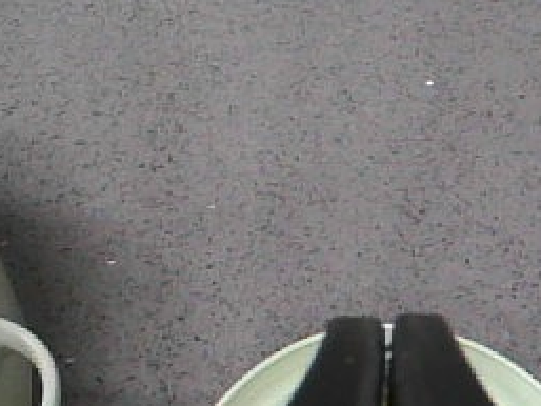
**Question:** Compute the depth of the spot at pixel (413, 268) in camera coordinates.
**Answer:** 22.3 in.

**Question:** what is the distance from camera to the spot at pixel (259, 120) minus the distance to the spot at pixel (78, 388)
**Answer:** 4.2 in.

**Question:** The spot at pixel (457, 331) or the spot at pixel (289, 112): which one is nearer the camera?
**Answer:** The spot at pixel (457, 331).

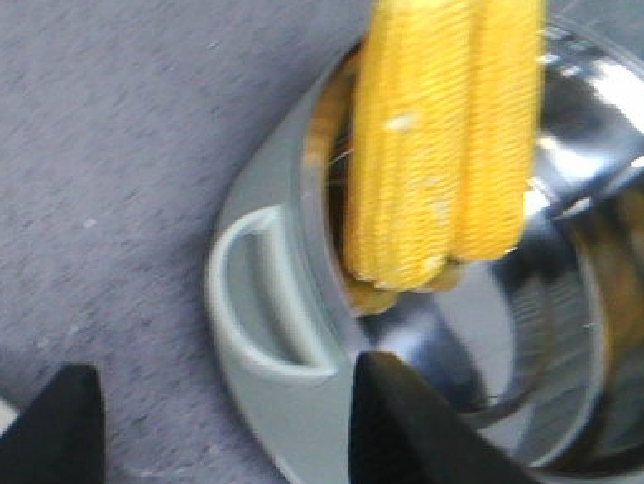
**Question:** Compute the depth of the spot at pixel (100, 285) in camera coordinates.
**Answer:** 16.6 in.

**Question:** what is the distance from camera to the spot at pixel (591, 171) minus the distance to the spot at pixel (232, 337)
**Answer:** 6.3 in.

**Question:** The spot at pixel (424, 168) or the spot at pixel (181, 68): which one is nearer the camera?
**Answer:** The spot at pixel (424, 168).

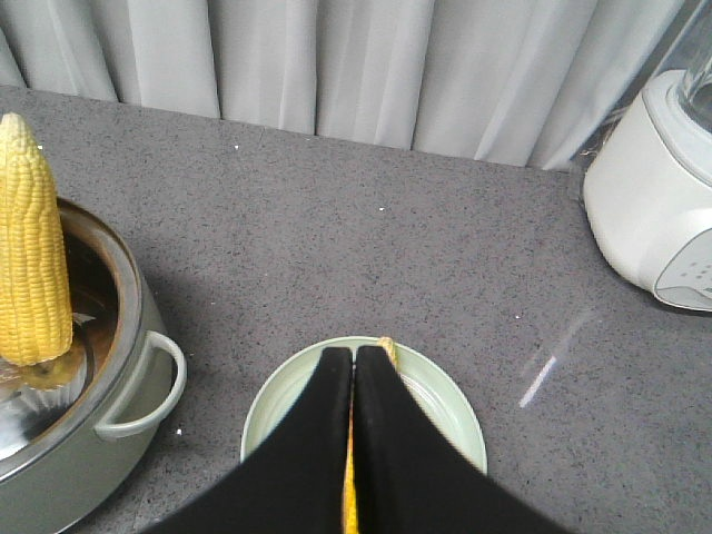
**Question:** Compute the depth of the spot at pixel (661, 179) in camera coordinates.
**Answer:** 20.9 in.

**Question:** what is the distance from camera to the spot at pixel (629, 87) minus the distance to the spot at pixel (307, 389)
**Answer:** 21.1 in.

**Question:** The spot at pixel (132, 118) or the spot at pixel (710, 398): which one is nearer the camera?
**Answer:** The spot at pixel (710, 398).

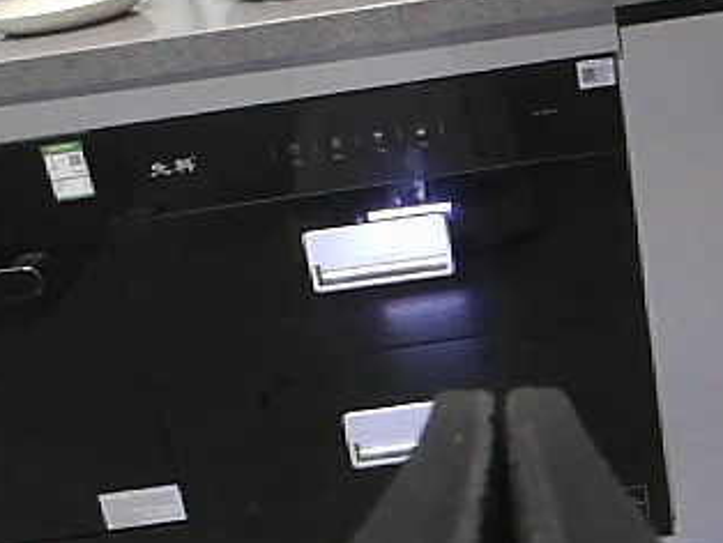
**Question:** Compute the depth of the spot at pixel (408, 8) in camera coordinates.
**Answer:** 46.5 in.

